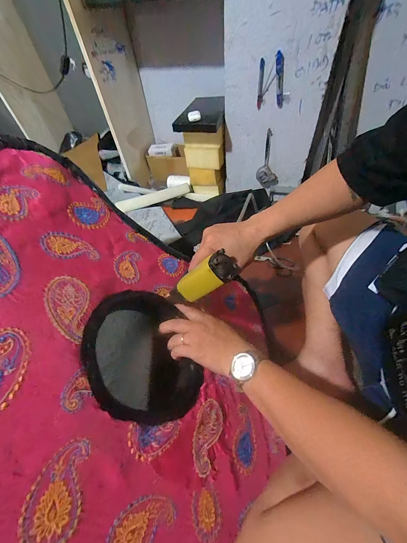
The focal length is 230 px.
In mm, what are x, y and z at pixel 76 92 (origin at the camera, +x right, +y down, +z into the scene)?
(-642, -900, 1174)

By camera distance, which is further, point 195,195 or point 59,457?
point 195,195

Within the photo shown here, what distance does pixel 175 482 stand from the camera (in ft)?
0.905

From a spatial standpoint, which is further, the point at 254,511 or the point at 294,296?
the point at 294,296

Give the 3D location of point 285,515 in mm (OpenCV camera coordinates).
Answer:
(85, 250, 238)

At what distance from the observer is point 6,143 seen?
0.372 m

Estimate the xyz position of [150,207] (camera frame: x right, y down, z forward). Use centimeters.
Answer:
(-24.3, -29.3, 105.8)

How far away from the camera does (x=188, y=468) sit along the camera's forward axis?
0.967ft

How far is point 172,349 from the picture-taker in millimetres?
405

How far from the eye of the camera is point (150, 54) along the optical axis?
3.130 ft

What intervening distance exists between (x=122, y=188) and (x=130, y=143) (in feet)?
0.748

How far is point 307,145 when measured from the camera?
0.859 m

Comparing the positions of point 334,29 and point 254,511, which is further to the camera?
point 334,29

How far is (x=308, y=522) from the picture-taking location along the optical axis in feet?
0.752

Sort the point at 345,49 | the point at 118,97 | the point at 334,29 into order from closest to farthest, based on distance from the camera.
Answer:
the point at 334,29 → the point at 345,49 → the point at 118,97

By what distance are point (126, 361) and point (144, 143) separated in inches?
42.56

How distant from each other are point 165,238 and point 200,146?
385 millimetres

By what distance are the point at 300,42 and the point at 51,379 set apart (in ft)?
3.169

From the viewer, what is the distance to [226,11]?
0.647 m

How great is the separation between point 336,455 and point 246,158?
94.8 cm

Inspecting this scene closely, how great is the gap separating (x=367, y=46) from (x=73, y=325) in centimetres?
113.7

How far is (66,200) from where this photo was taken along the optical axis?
37.7 cm

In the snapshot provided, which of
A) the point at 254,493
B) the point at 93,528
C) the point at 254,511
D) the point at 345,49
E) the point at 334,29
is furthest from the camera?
the point at 345,49
